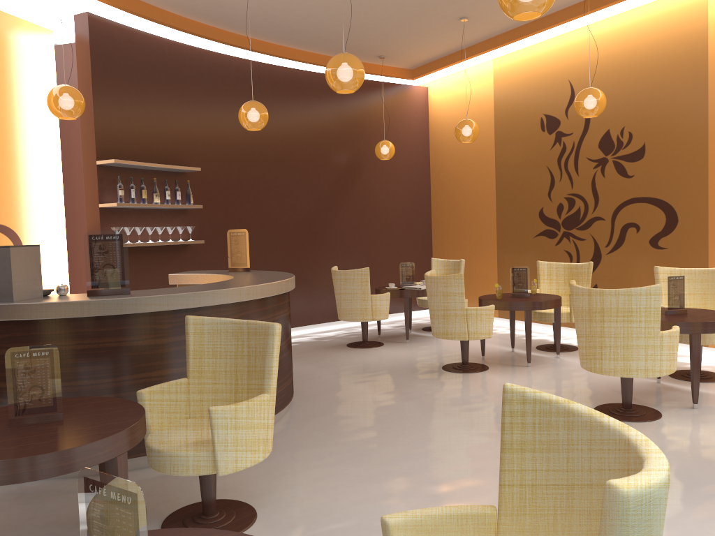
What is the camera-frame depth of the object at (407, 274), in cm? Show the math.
Edges: (407, 262), (407, 285)
Actual span parallel to the image plane ≈ 32.1 cm
Span in pixels = 285 − 262 = 23 px
Focal length ≈ 620 px
Depth = focal length × actual span ÷ span in pixels = 620 × 32.1 ÷ 23 = 865.3 cm
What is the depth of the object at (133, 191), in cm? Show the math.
Edges: (132, 176), (132, 203)
Actual span parallel to the image plane ≈ 29.3 cm
Span in pixels = 203 − 176 = 27 px
Depth = focal length × actual span ÷ span in pixels = 620 × 29.3 ÷ 27 = 672.8 cm
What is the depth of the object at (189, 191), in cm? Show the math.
Edges: (188, 180), (188, 205)
Actual span parallel to the image plane ≈ 30.2 cm
Span in pixels = 205 − 180 = 25 px
Depth = focal length × actual span ÷ span in pixels = 620 × 30.2 ÷ 25 = 749.0 cm
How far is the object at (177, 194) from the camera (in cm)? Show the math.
Edges: (177, 180), (178, 204)
Actual span parallel to the image plane ≈ 29.1 cm
Span in pixels = √((178 − 177)² + (204 − 180)²) = 24 px
Depth = focal length × actual span ÷ span in pixels = 620 × 29.1 ÷ 24 = 751.8 cm
